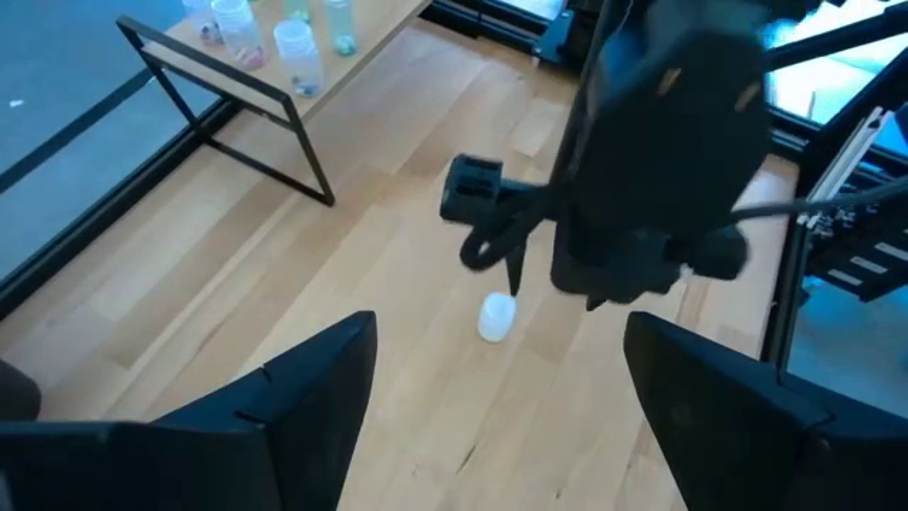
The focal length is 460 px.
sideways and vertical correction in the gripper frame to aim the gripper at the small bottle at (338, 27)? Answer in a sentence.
Aligning the claw with the small bottle at (338, 27) in the end effector's frame takes 13.1 centimeters left and 11.8 centimeters up.

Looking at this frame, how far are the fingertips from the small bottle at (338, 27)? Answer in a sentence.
The small bottle at (338, 27) lies roughly 44.5 centimeters from the fingertips.

